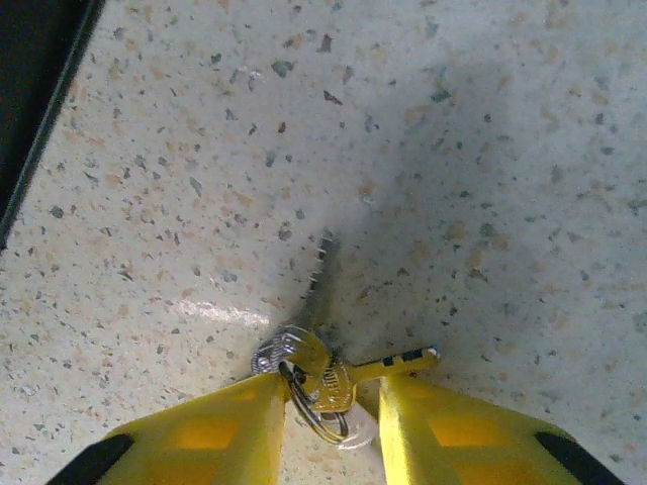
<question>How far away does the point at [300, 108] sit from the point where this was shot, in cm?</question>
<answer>8.1 centimetres</answer>
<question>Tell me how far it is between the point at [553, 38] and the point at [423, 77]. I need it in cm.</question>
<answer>2.3 centimetres</answer>
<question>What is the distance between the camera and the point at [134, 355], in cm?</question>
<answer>11.0 centimetres</answer>
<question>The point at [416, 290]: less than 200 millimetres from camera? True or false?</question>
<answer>True</answer>
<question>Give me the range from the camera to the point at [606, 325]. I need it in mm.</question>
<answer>79 millimetres</answer>
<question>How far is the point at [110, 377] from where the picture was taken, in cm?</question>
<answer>11.4 centimetres</answer>
